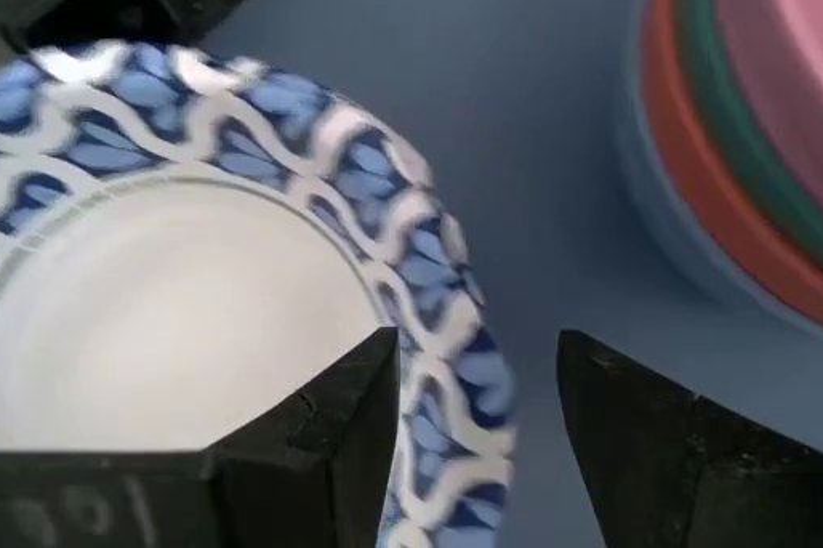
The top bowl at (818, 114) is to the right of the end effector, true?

Yep.

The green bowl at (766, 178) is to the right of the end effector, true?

Yep.

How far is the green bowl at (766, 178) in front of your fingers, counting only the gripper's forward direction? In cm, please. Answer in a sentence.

Ignoring sideways offset, the green bowl at (766, 178) is ahead of the fingertips along the gripper's axis by 1.0 cm.

